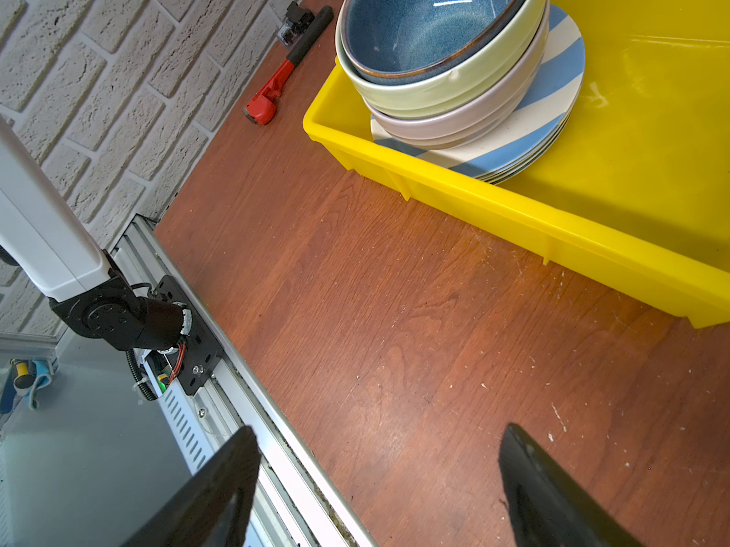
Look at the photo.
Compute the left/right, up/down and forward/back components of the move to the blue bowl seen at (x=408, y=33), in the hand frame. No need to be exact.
1 in to the right, 5 in up, 10 in forward
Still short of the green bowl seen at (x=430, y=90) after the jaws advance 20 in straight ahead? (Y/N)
N
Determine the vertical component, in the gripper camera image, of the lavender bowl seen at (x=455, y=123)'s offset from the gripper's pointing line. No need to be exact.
3 in up
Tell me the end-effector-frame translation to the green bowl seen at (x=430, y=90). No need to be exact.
2 in to the right, 4 in up, 7 in forward
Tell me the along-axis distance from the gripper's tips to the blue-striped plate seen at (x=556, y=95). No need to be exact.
9 in
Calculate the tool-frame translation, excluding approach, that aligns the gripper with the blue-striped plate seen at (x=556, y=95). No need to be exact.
6 in to the right, 4 in up
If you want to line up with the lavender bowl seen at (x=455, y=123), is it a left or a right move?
Right
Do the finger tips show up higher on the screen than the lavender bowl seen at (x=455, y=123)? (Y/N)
N
